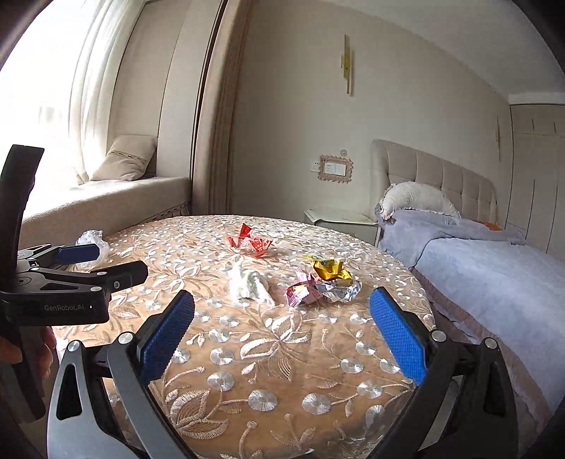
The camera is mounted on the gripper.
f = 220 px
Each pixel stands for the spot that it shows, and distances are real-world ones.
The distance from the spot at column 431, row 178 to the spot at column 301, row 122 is 120 cm.
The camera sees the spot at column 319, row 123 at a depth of 148 cm.
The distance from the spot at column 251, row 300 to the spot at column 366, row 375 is 19 cm.
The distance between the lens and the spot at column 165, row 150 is 109 cm.
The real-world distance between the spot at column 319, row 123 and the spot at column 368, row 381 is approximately 164 cm.
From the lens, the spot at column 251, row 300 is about 30 cm away.
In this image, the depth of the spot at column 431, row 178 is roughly 152 cm.
